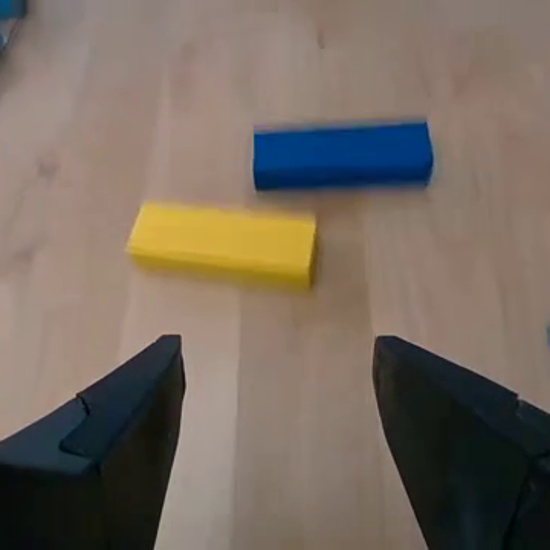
Checking: how far is the short yellow rectangular block near x=222, y=243 from my camera right now?
(1) 39 centimetres
(2) 19 centimetres
2
Measure longest side of the blue rectangular block near x=341, y=156.
(1) 4 centimetres
(2) 7 centimetres
(3) 12 centimetres
2
How much jaw opening does the blue rectangular block near x=341, y=156 require?
(1) 5 centimetres
(2) 3 centimetres
2
